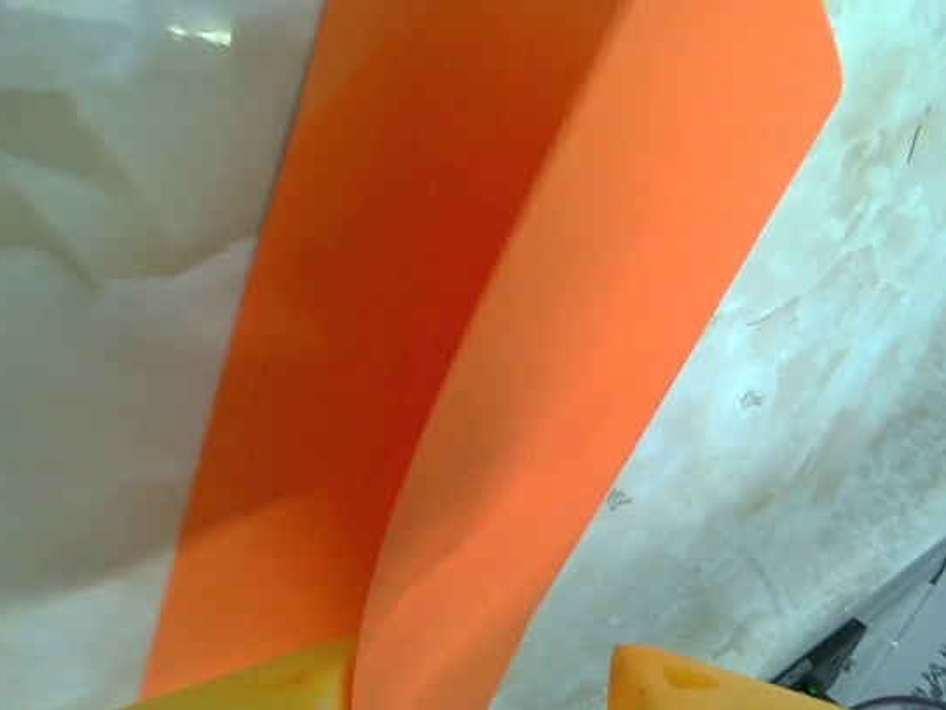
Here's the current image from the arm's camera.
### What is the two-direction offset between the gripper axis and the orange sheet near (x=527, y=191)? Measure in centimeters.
0.5 cm right, 5.9 cm up

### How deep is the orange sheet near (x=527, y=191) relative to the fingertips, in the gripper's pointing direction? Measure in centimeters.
3.2 cm

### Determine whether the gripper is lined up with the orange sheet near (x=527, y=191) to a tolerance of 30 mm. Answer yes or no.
No

